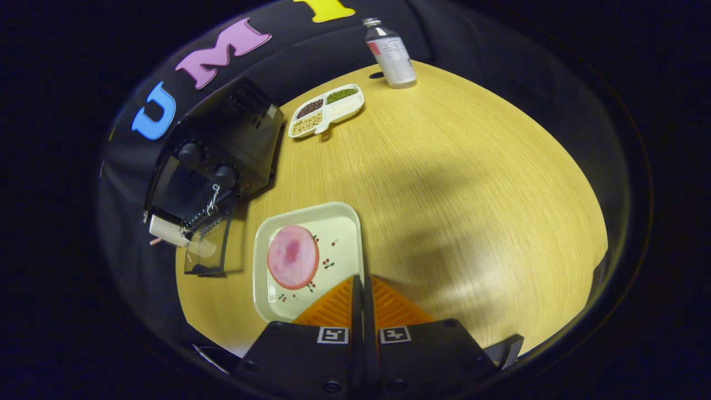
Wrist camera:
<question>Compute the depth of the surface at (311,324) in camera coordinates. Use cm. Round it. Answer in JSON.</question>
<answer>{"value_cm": 8}</answer>
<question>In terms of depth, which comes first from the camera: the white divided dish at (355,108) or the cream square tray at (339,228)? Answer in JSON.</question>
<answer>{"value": "cream square tray"}</answer>
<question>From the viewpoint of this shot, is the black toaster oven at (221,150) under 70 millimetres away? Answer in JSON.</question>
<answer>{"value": false}</answer>
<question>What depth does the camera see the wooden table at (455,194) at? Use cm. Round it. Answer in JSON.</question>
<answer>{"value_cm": 16}</answer>
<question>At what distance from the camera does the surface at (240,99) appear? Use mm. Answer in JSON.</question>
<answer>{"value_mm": 207}</answer>
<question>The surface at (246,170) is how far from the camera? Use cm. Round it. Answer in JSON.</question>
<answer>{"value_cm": 22}</answer>
